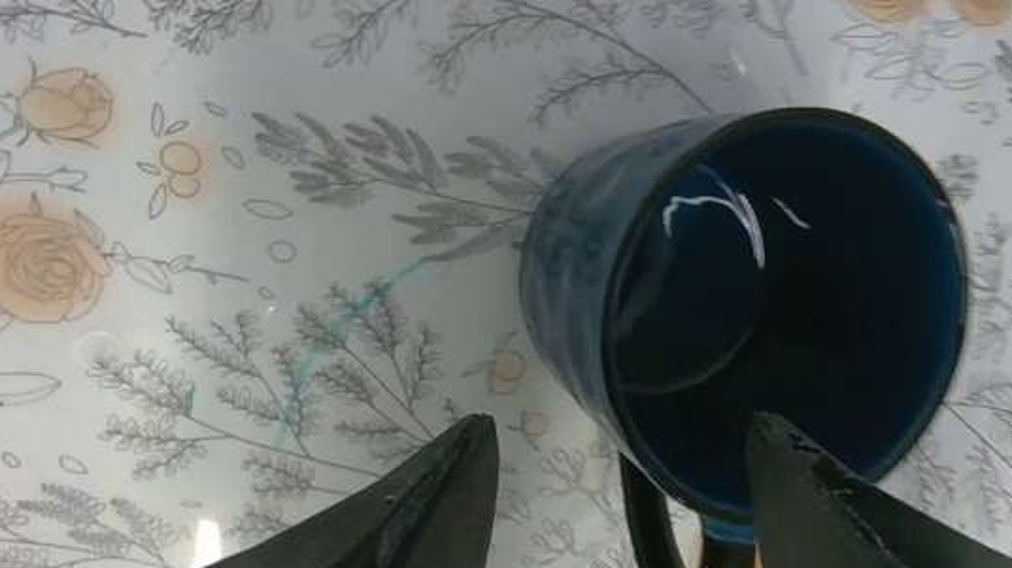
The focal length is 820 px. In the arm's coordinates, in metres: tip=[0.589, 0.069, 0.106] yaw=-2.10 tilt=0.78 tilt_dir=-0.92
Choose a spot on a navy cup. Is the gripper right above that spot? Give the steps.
Navy cup: pixel (742, 274)
Spot straight below the gripper: (602, 412)
Offset right in the image ~ 0.072 m
Offset up in the image ~ 0.016 m
Image right, in the arm's axes = (cos(yaw), sin(yaw)) = (cos(-2.10), sin(-2.10)) = (-0.505, -0.863)
Image up, in the arm's axes = (-sin(yaw), cos(yaw)) = (0.863, -0.505)
Move = offset right * image right + offset up * image up = 0.072 * (-0.505, -0.863) + 0.016 * (0.863, -0.505) = (-0.023, -0.070) m
New position = tip + move = (0.589, 0.069) + (-0.023, -0.070) = (0.566, -0.001) m
Length of the move = sqrt((-0.023)**2 + (-0.070)**2) = 0.074 m
Lined up (within 0.02 m)? 0.074 >= 0.02, so no
